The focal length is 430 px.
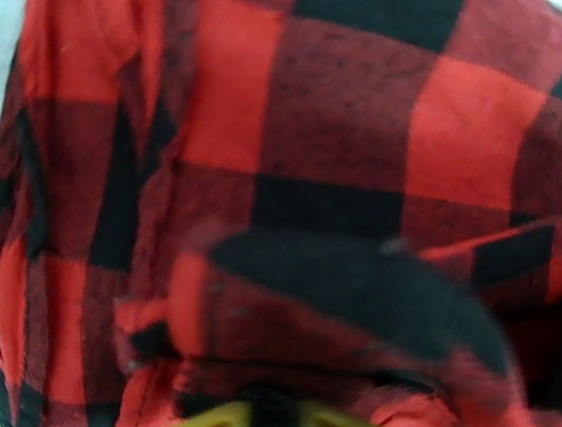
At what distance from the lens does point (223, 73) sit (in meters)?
0.091

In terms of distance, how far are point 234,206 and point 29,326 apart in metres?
0.060

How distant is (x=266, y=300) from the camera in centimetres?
7.9

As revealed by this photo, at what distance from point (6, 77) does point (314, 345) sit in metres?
0.100

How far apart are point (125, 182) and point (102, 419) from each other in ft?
0.207

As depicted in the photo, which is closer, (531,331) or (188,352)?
(188,352)

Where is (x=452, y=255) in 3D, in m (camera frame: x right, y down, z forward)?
(0.044, 0.011, 0.103)

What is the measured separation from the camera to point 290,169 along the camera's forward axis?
0.100 meters

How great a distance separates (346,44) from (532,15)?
2.06 inches

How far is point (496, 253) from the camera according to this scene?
10.4cm

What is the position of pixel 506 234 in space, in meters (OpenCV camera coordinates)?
(0.061, 0.006, 0.106)

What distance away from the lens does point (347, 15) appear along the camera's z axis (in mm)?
87

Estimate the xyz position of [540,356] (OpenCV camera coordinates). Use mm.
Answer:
(81, 45, 111)

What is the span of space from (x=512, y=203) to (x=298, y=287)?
78 mm

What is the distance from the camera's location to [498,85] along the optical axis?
0.099 m

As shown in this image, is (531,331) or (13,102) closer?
(13,102)

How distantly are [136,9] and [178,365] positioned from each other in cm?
7.9

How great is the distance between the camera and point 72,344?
0.093m

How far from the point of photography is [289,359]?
0.276 feet

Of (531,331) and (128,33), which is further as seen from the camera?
(531,331)

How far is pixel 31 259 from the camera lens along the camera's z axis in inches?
3.49
